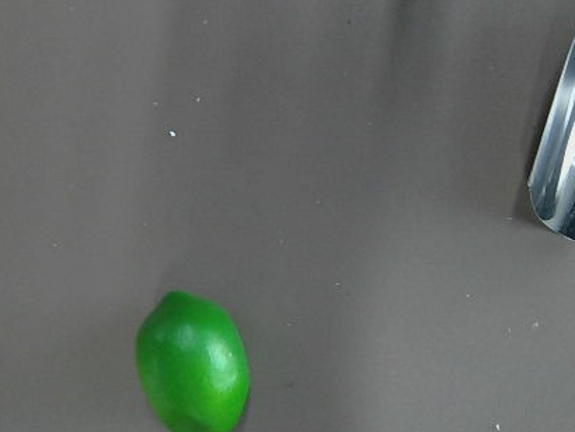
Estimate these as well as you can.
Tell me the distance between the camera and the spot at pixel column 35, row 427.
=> 14.4 inches.
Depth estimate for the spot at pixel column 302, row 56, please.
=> 13.4 inches.
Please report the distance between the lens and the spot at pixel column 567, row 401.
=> 13.0 inches.
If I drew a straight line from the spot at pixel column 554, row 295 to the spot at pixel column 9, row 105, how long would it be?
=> 12.2 inches.
